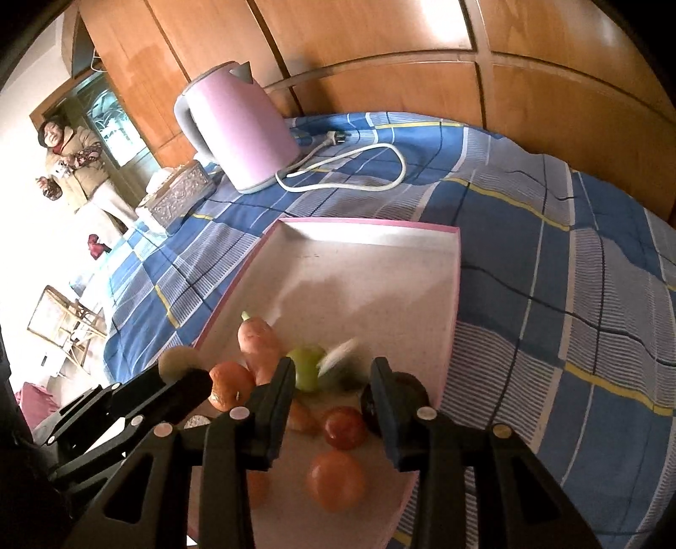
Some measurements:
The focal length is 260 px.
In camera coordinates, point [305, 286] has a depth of 24.1cm.
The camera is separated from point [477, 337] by 16.5cm.
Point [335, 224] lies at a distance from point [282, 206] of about 13.6cm.
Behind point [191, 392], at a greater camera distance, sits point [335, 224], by 13.4cm.
